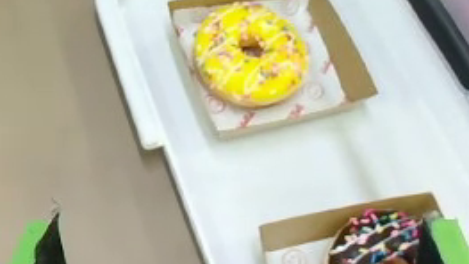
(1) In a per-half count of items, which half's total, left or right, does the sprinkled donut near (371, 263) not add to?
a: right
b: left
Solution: b
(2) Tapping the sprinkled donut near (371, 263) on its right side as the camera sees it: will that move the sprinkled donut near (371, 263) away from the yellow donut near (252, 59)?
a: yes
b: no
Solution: b
